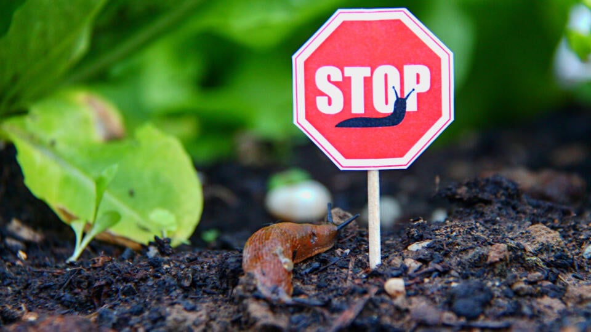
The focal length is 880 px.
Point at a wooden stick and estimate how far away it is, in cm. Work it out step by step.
Location: (373, 217)
Opposite edges: (372, 169), (375, 267)
Span in pixels = sqrt((375 - 372)^2 + (267 - 169)^2) = 98 px
True span ≈ 2.2 cm
Depth = focal length * true span / span in pixels = 880 * 2.2 / 98 = 19.8 cm
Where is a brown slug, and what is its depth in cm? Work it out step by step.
Location: (285, 252)
Opposite edges: (253, 276), (357, 214)
Span in pixels = sqrt((357 - 253)^2 + (276 - 214)^2) = 121 px
True span ≈ 2.7 cm
Depth = focal length * true span / span in pixels = 880 * 2.7 / 121 = 19.6 cm
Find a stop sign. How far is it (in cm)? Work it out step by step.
Location: (372, 88)
Opposite edges: (319, 146), (428, 29)
Span in pixels = sqrt((428 - 319)^2 + (146 - 29)^2) = 160 px
True span ≈ 3.6 cm
Depth = focal length * true span / span in pixels = 880 * 3.6 / 160 = 19.8 cm
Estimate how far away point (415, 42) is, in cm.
19.8
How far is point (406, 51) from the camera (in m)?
0.198
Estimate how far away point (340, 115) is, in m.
0.198
